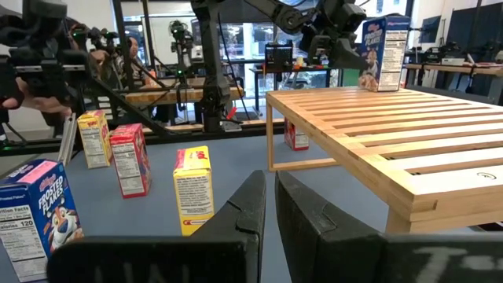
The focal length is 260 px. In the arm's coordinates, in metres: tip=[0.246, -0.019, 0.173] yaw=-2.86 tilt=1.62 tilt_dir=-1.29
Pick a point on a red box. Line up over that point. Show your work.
Red box: at (126, 137)
Spot straight below the gripper: below the image
Gap right in the image ~ -0.222 m
Gap up in the image ~ 0.317 m
Image right, in the arm's axes = (cos(yaw), sin(yaw)) = (cos(-2.86), sin(-2.86)) = (-0.961, -0.278)
Image up, in the arm's axes = (-sin(yaw), cos(yaw)) = (0.278, -0.961)
Move = gap right * image right + gap up * image up = -0.222 * (-0.961, -0.278) + 0.317 * (0.278, -0.961) = (0.301, -0.243) m
Goal = tip + move = (0.246, -0.019) + (0.301, -0.243) = (0.547, -0.262) m
Length of the move = sqrt(0.301**2 + (-0.243)**2) = 0.387 m
Lined up already (within 0.02 m)? 0.387 >= 0.02, so no
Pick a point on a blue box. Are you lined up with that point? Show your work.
Blue box: at (385, 32)
Spot straight below the gripper: below the image
Gap right in the image ~ 0.216 m
Gap up in the image ~ 0.357 m
Image right, in the arm's axes = (cos(yaw), sin(yaw)) = (cos(-2.86), sin(-2.86)) = (-0.961, -0.278)
Image up, in the arm's axes = (-sin(yaw), cos(yaw)) = (0.278, -0.961)
Move = gap right * image right + gap up * image up = 0.216 * (-0.961, -0.278) + 0.357 * (0.278, -0.961) = (-0.108, -0.403) m
Goal = tip + move = (0.246, -0.019) + (-0.108, -0.403) = (0.138, -0.422) m
Length of the move = sqrt((-0.108)**2 + (-0.403)**2) = 0.417 m
Lined up (within 0.02 m)? 0.417 >= 0.02, so no
